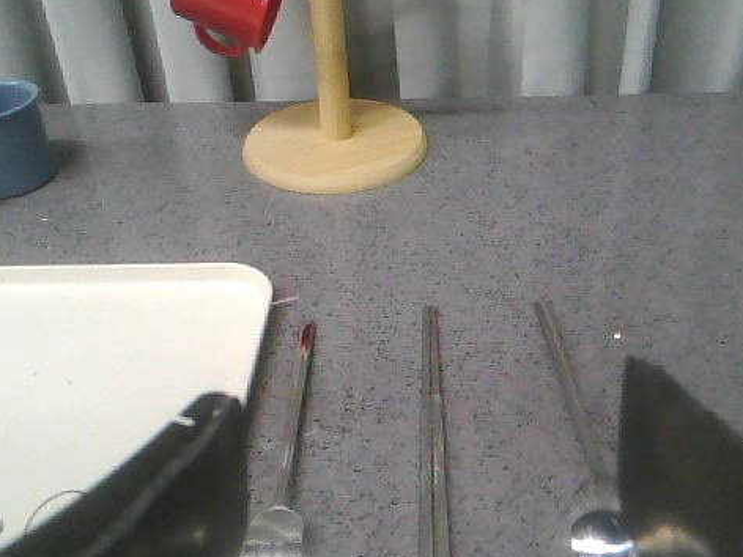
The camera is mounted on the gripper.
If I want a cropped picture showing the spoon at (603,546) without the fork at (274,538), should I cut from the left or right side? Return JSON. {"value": "left"}
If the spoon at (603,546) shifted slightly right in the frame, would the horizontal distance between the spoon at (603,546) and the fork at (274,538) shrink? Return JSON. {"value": "no"}
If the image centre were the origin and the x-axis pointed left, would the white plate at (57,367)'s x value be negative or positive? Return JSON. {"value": "positive"}
